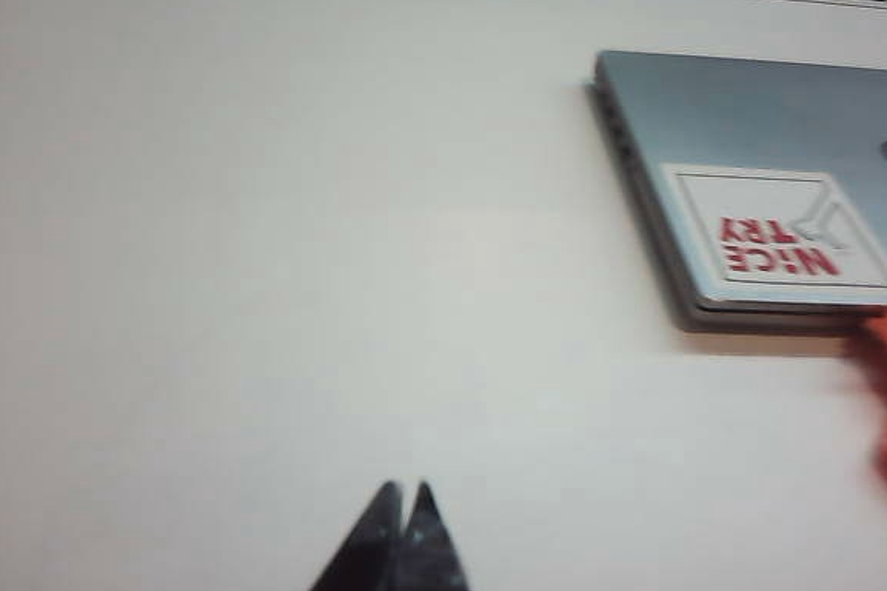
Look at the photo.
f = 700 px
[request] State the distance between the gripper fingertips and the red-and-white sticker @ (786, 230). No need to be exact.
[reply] It's 28 cm.
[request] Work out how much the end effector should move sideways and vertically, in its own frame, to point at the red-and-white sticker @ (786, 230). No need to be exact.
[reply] Move 15 cm right and 8 cm down.
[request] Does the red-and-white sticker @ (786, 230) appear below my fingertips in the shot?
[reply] No.
